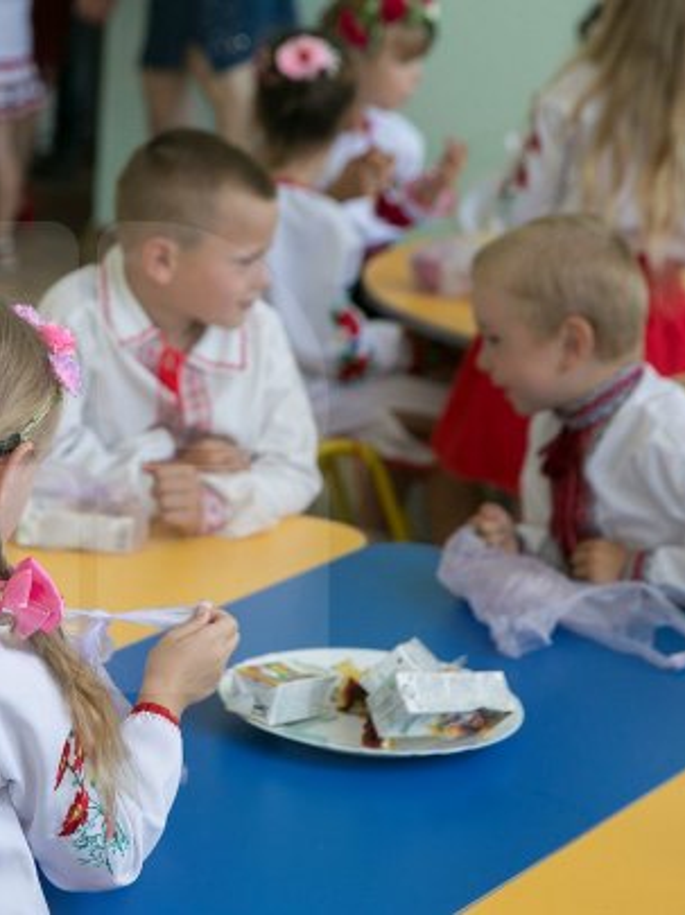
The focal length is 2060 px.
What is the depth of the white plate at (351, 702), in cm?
193.3
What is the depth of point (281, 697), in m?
1.972
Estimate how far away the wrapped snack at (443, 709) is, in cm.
195.1
